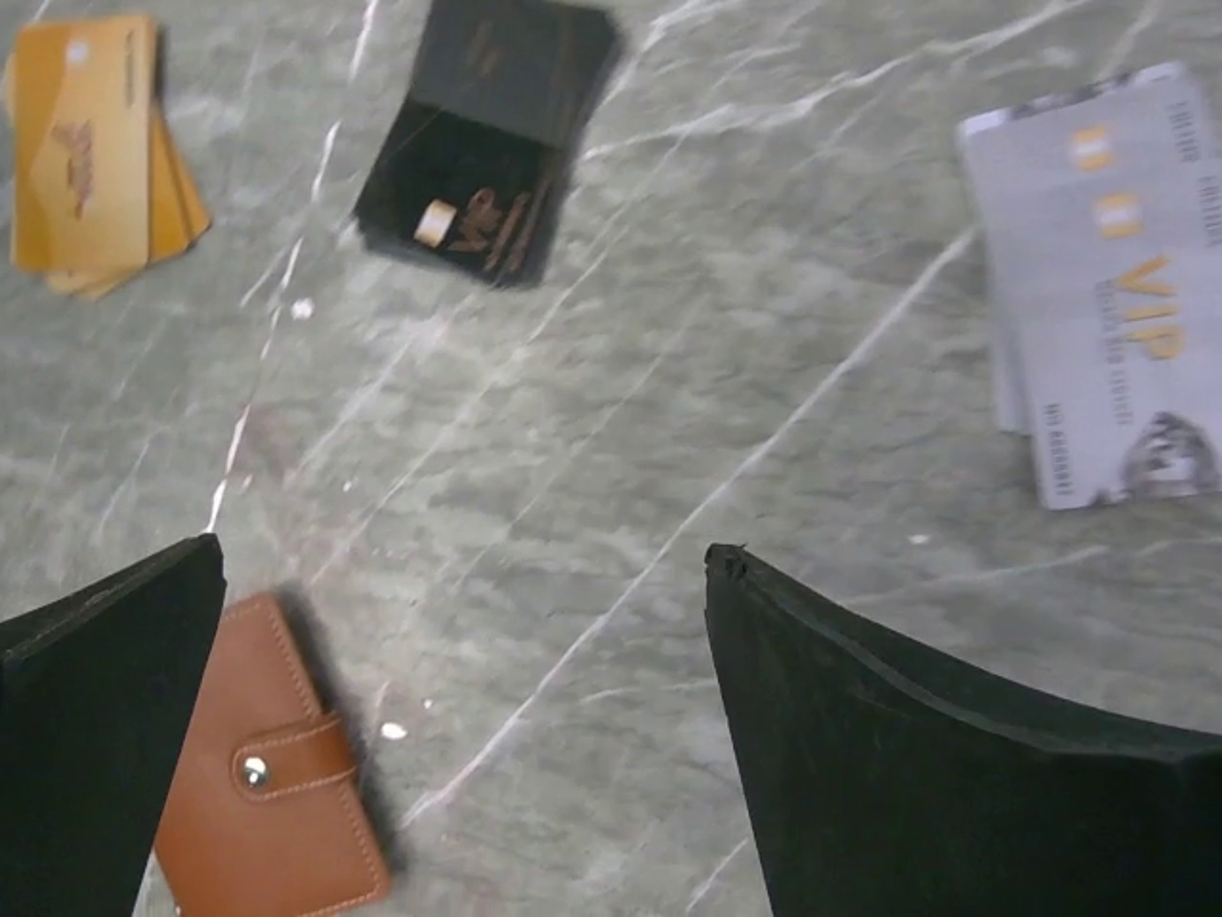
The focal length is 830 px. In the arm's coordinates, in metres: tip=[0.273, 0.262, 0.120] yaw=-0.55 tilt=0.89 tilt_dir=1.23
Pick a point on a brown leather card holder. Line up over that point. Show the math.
Brown leather card holder: at (268, 845)
Spot straight below the gripper: (562, 512)
Gap right in the image: about -0.095 m
Gap up in the image: about -0.110 m
Image right, in the arm's axes = (cos(yaw), sin(yaw)) = (cos(-0.55), sin(-0.55)) = (0.853, -0.523)
Image up, in the arm's axes = (-sin(yaw), cos(yaw)) = (0.523, 0.853)
Move = gap right * image right + gap up * image up = -0.095 * (0.853, -0.523) + (-0.110) * (0.523, 0.853) = (-0.139, -0.044) m
Target = tip + move = (0.273, 0.262) + (-0.139, -0.044) = (0.134, 0.218) m
Length of the move = sqrt((-0.139)^2 + (-0.044)^2) = 0.146 m
Already lined up (within 0.02 m)? 0.146 >= 0.02, so no
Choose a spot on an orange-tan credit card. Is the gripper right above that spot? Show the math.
Orange-tan credit card: at (83, 62)
Spot straight below the gripper: (562, 512)
Gap right in the image: about -0.167 m
Gap up in the image: about 0.154 m
Image right, in the arm's axes = (cos(yaw), sin(yaw)) = (cos(-0.55), sin(-0.55)) = (0.853, -0.523)
Image up, in the arm's axes = (-sin(yaw), cos(yaw)) = (0.523, 0.853)
Move = gap right * image right + gap up * image up = -0.167 * (0.853, -0.523) + 0.154 * (0.523, 0.853) = (-0.062, 0.219) m
Target = tip + move = (0.273, 0.262) + (-0.062, 0.219) = (0.211, 0.481) m
Length of the move = sqrt((-0.062)^2 + 0.219^2) = 0.228 m
Lined up (within 0.02 m)? 0.228 >= 0.02, so no
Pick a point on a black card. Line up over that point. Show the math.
Black card: at (464, 190)
Spot straight below the gripper: (562, 512)
Gap right in the image: about -0.029 m
Gap up in the image: about 0.099 m
Image right, in the arm's axes = (cos(yaw), sin(yaw)) = (cos(-0.55), sin(-0.55)) = (0.853, -0.523)
Image up, in the arm's axes = (-sin(yaw), cos(yaw)) = (0.523, 0.853)
Move = gap right * image right + gap up * image up = -0.029 * (0.853, -0.523) + 0.099 * (0.523, 0.853) = (0.027, 0.100) m
Target = tip + move = (0.273, 0.262) + (0.027, 0.100) = (0.300, 0.362) m
Length of the move = sqrt(0.027^2 + 0.100^2) = 0.104 m
Already lined up (within 0.02 m)? 0.104 >= 0.02, so no
